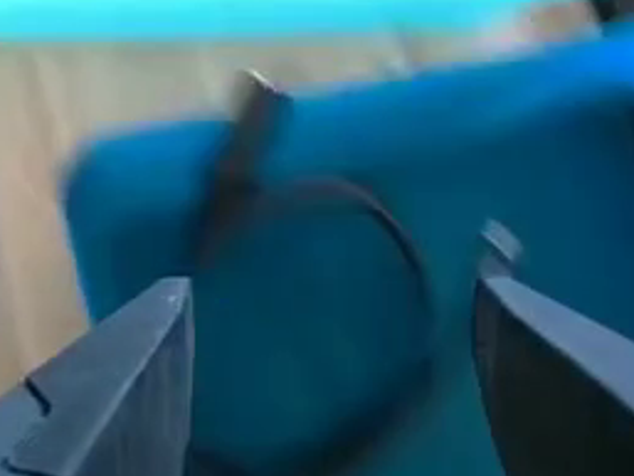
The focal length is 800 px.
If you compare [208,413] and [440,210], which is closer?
[208,413]

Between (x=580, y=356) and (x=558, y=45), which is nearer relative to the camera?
(x=580, y=356)

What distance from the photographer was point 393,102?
28.5 centimetres

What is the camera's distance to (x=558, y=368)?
3.28 inches

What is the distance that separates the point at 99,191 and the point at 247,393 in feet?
0.325

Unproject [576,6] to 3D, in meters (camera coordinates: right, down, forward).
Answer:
(0.118, -0.107, 0.366)

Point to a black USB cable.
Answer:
(292, 307)

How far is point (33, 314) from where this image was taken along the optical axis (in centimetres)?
29.0

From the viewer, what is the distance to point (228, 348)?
11.89 inches

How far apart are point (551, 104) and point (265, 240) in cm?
13.3

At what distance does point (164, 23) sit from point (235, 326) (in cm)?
12.0

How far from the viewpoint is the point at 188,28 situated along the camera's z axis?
1.024 feet

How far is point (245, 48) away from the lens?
326 mm

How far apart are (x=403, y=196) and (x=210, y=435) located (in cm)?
11.9

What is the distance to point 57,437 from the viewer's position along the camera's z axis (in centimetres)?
6.4

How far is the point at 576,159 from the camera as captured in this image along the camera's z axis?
34.5 cm

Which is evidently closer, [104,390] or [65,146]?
[104,390]

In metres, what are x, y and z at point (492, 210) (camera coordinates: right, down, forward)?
(0.071, -0.012, 0.334)
